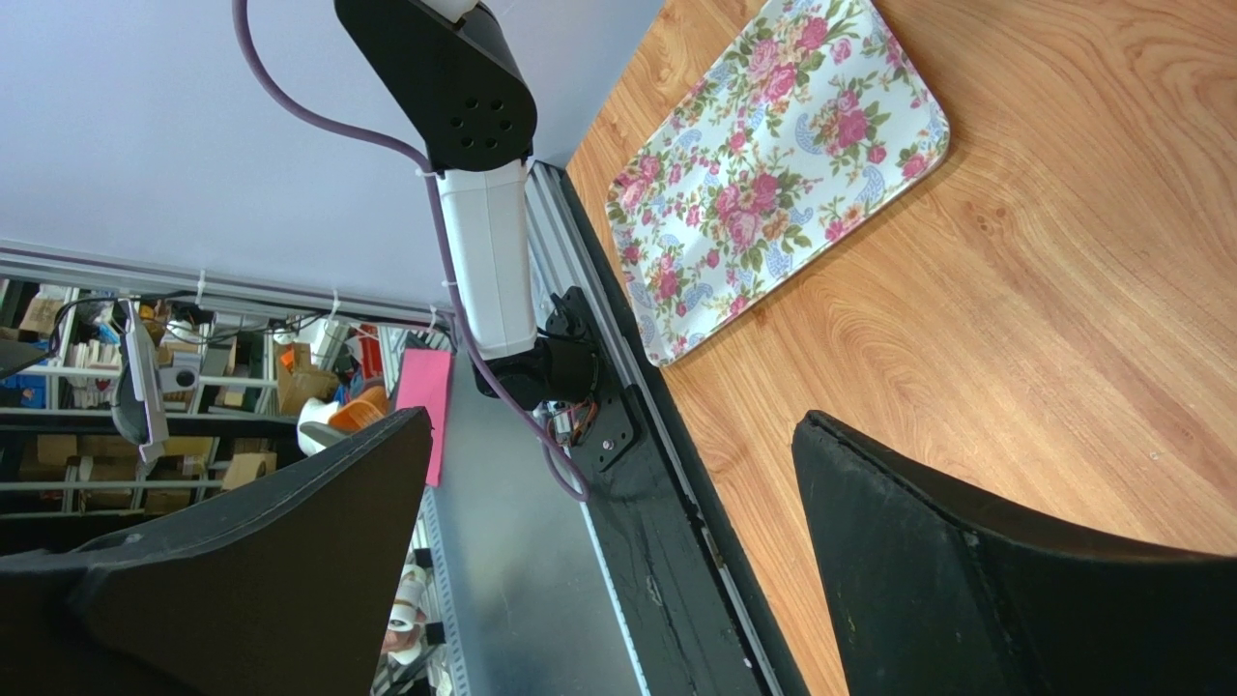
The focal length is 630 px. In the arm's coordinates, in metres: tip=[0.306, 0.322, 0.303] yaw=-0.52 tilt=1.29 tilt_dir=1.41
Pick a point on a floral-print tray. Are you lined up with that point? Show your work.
Floral-print tray: pixel (805, 133)
Going straight down, the gripper lands at: (1036, 458)
Offset right in the image ≈ -0.114 m
Offset up in the image ≈ 0.246 m
Image right, in the arm's axes = (cos(yaw), sin(yaw)) = (cos(-0.52), sin(-0.52)) = (0.868, -0.497)
Image up, in the arm's axes = (-sin(yaw), cos(yaw)) = (0.497, 0.868)
Move = offset right × image right + offset up × image up = -0.114 × (0.868, -0.497) + 0.246 × (0.497, 0.868) = (0.023, 0.270) m
Goal = tip + move = (0.306, 0.322) + (0.023, 0.270) = (0.329, 0.592) m
Length of the move = √(0.023² + 0.270²) = 0.271 m
Lined up (within 0.02 m)? 0.271 ≥ 0.02, so no
